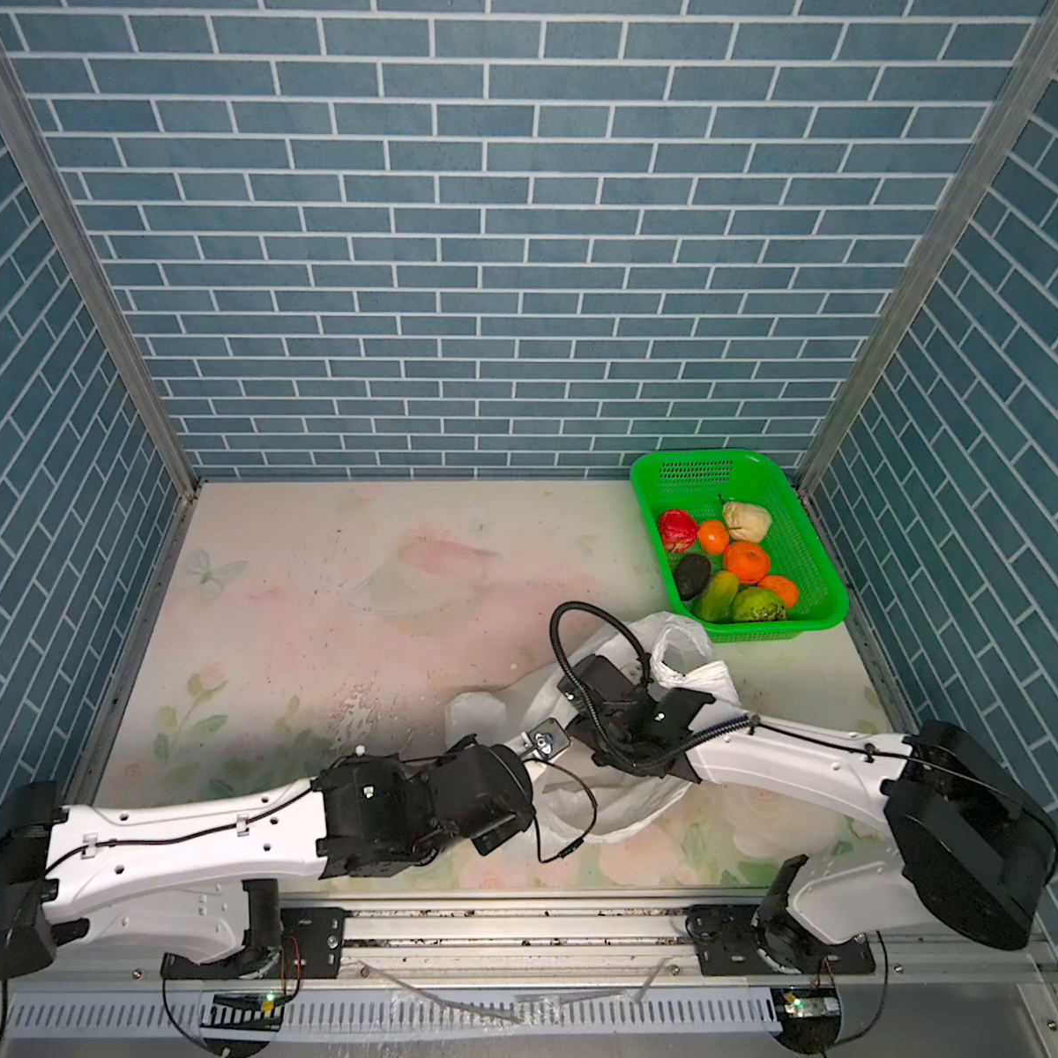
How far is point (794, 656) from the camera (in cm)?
100.7
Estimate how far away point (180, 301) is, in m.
0.991
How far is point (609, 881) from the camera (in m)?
0.801
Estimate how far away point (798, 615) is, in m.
1.036
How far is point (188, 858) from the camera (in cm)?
44.4
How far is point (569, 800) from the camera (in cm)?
82.1
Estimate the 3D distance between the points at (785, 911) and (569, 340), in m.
0.817
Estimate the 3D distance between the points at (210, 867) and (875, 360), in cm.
115.1
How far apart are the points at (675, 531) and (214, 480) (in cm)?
87.3
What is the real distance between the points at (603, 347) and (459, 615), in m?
0.496
